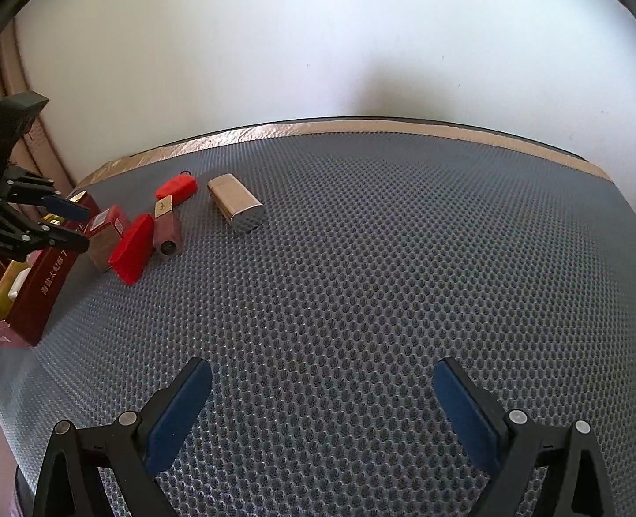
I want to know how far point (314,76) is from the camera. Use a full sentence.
The depth at point (314,76) is 0.392 m.

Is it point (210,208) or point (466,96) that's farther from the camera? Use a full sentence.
Between point (210,208) and point (466,96), the greater distance from the camera belongs to point (466,96).

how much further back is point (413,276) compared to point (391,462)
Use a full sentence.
The front-to-back separation from point (391,462) back to point (413,276) is 0.075 m.

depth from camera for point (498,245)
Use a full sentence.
Relative to the camera, point (498,245) sits at a depth of 0.178 m.

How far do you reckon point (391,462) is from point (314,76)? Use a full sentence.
The distance of point (391,462) from point (314,76) is about 0.504 m.

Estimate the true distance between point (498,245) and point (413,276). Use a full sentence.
The 3D distance between point (498,245) and point (413,276) comes to 0.081 m.

